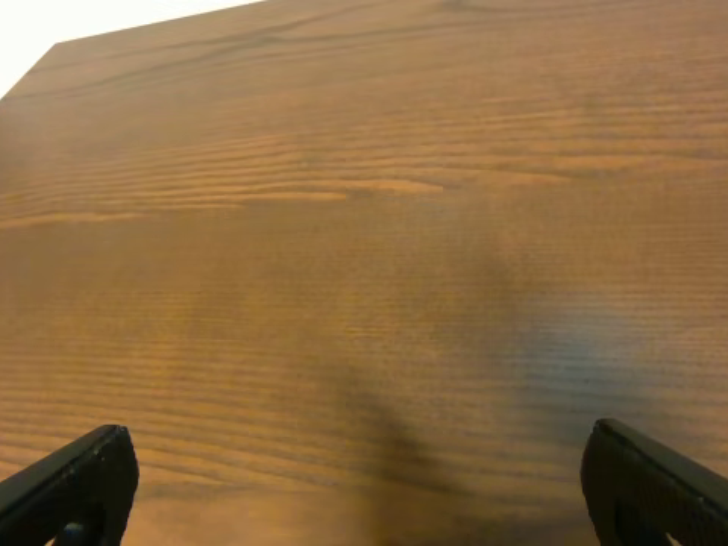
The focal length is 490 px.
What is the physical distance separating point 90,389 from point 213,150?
0.204 meters

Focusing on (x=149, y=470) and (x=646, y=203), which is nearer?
(x=149, y=470)

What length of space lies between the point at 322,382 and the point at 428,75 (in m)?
0.268

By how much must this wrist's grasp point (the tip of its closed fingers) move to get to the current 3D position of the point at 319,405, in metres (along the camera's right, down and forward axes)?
(-0.018, 0.029, 0.138)

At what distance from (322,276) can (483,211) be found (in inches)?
3.95

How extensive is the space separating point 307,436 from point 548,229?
0.166m

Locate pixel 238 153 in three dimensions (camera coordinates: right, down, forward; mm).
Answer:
(-97, -92, 378)

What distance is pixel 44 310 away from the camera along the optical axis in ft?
1.032

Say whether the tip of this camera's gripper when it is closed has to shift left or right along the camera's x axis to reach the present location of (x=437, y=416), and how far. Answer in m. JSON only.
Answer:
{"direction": "right", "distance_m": 0.036}

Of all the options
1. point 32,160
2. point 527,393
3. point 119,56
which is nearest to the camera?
point 527,393

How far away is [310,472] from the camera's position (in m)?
0.213

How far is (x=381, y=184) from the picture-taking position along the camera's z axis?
320 millimetres

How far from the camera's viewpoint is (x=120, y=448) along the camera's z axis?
93 mm

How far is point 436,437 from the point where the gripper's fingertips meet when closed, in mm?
127

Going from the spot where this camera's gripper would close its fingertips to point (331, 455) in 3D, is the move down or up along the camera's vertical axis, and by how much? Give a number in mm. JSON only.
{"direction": "down", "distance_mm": 47}

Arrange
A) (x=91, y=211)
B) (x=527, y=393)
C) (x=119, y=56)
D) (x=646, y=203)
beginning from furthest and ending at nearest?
(x=119, y=56) → (x=91, y=211) → (x=646, y=203) → (x=527, y=393)

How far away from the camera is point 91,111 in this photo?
0.483 m

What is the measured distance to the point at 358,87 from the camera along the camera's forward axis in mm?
401

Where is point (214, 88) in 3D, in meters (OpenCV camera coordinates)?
(-0.139, -0.171, 0.453)

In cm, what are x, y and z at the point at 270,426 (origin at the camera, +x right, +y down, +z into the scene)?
(-4.4, 7.2, 23.0)

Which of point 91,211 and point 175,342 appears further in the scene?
point 91,211

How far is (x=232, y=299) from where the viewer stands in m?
0.285

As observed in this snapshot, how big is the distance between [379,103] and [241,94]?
0.450 feet

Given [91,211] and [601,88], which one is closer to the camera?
[601,88]

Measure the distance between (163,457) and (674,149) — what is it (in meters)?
0.322

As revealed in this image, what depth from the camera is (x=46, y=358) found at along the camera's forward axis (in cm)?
28.7

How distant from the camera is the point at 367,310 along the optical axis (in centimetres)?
26.1
